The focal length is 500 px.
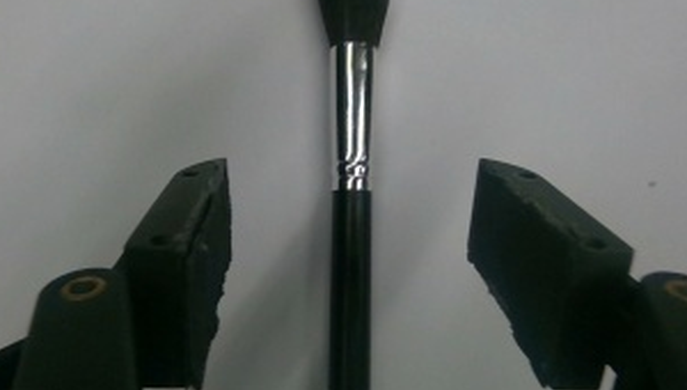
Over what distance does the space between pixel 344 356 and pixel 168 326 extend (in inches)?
3.21

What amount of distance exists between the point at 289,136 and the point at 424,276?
6.1 cm

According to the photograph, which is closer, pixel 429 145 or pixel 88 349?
pixel 88 349

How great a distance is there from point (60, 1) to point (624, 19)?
196mm

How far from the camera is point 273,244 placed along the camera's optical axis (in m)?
0.157

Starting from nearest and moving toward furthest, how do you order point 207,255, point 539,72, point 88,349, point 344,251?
1. point 88,349
2. point 207,255
3. point 344,251
4. point 539,72

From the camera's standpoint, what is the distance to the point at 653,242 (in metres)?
0.163

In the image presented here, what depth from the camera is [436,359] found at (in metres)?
0.154

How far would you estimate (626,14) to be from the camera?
0.568 ft

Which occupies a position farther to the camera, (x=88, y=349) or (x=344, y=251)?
(x=344, y=251)

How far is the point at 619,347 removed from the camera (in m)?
0.074

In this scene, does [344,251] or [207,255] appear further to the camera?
[344,251]

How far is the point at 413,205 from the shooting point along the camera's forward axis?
6.32 inches

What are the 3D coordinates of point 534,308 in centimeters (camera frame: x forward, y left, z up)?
(8.3, -3.0, -1.8)

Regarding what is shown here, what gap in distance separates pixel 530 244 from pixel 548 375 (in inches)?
0.78

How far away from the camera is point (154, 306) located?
0.071 m

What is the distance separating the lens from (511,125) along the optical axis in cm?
16.6

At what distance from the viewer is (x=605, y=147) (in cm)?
16.6

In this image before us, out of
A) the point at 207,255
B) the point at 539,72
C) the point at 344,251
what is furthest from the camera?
the point at 539,72

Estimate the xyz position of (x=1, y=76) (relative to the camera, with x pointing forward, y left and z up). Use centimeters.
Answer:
(15.9, 11.7, 4.0)

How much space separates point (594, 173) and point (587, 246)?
10.2cm

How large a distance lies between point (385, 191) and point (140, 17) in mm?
103

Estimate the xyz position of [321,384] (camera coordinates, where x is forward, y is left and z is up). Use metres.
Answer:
(0.151, 0.007, -0.056)
